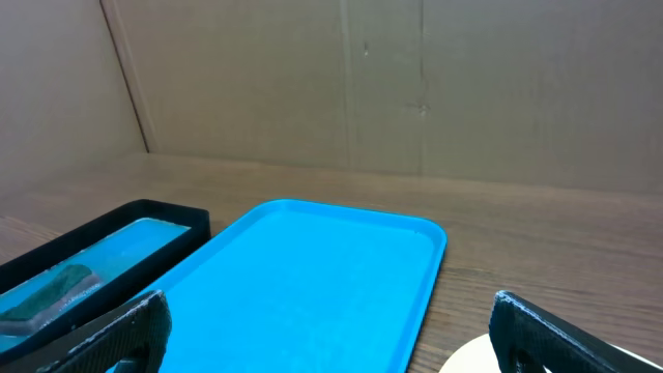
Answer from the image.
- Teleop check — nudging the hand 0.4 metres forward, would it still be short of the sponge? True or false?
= False.
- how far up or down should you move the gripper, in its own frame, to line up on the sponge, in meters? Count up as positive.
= -0.202
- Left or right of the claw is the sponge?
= left
